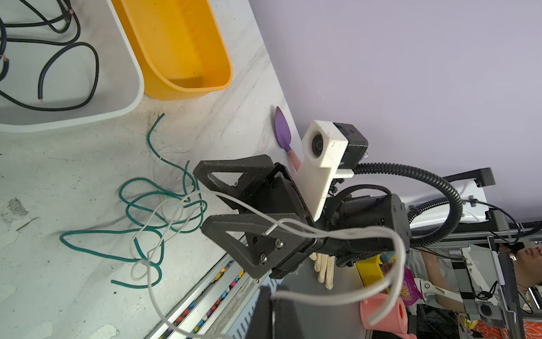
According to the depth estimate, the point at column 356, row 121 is 68.2 centimetres from the camera.
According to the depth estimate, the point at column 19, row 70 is 24.9 centimetres from the camera.
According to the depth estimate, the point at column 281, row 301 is 8.2 centimetres from the camera.
